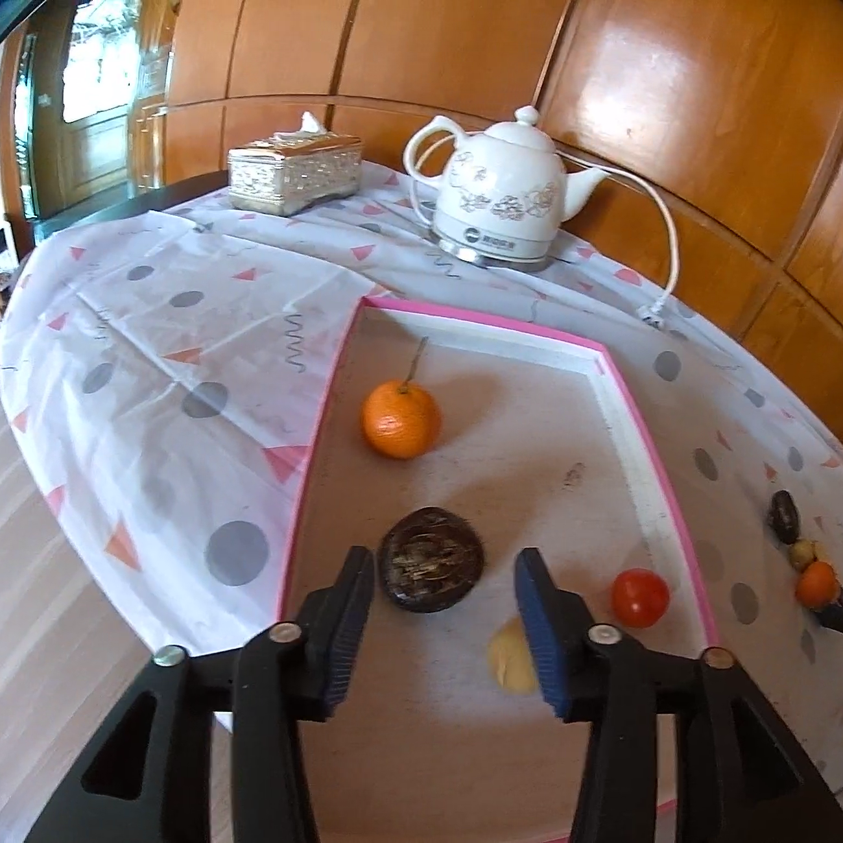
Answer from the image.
Prompt: If the image were rotated 180 degrees in its own plane, which side of the red tomato @ <638, 593> would the dark fruit @ <429, 557> be on, right or left?
Response: Right

Prompt: If the red tomato @ <638, 593> is tapped gently on its left side as the camera sees it, so it shifts a bit, are the small tan round fruit @ <511, 665> and the red tomato @ <638, 593> further apart or closer together afterwards?
Response: Further apart

Prompt: Would the woven tissue box @ <288, 171> be right of centre in a horizontally flipped copy of this image?
Response: Yes

